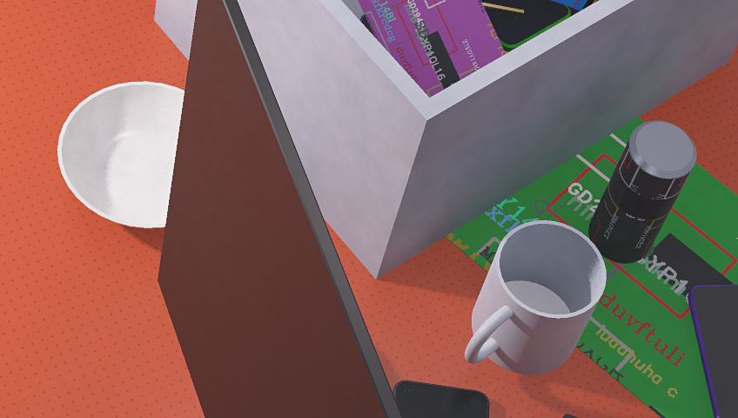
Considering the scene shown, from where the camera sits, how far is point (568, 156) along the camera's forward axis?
1682mm

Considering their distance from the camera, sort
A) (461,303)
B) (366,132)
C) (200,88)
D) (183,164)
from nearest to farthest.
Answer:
(200,88) < (183,164) < (366,132) < (461,303)

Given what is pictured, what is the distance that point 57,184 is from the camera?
1599 mm

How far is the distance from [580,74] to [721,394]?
27.3 centimetres

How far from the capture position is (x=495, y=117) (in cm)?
150.0

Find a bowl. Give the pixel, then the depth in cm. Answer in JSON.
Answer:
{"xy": [124, 151], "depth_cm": 162.0}

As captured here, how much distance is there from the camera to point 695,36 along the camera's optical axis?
1663 mm

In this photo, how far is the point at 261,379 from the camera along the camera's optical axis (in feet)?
3.96

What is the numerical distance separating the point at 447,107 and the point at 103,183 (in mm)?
322

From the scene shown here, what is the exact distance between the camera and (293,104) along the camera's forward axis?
156.8cm

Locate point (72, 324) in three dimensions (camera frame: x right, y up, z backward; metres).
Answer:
(-0.224, -0.087, -1.535)

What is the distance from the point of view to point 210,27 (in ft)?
3.77

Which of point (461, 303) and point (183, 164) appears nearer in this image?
point (183, 164)

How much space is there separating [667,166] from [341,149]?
24.6 cm

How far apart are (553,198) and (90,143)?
1.244ft

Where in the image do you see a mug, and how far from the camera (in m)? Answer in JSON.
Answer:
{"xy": [543, 283], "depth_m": 1.612}

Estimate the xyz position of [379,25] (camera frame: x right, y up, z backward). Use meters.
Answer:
(0.008, 0.146, -1.619)

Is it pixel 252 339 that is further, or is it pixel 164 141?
pixel 164 141

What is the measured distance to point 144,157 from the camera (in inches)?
63.82
